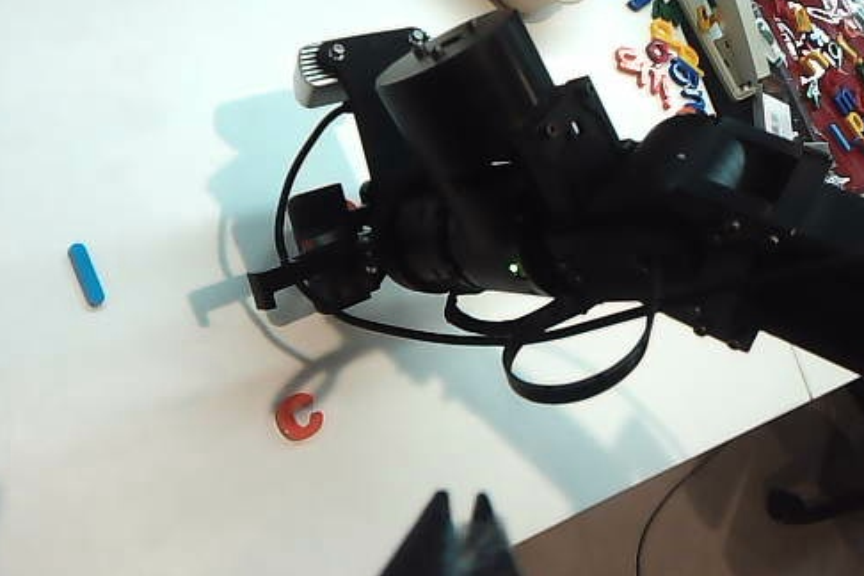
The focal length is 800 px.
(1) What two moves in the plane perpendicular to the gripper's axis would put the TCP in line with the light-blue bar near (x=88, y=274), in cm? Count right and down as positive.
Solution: -21.1, 14.3
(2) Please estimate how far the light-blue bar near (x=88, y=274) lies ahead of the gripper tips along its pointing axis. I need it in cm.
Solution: 25.9
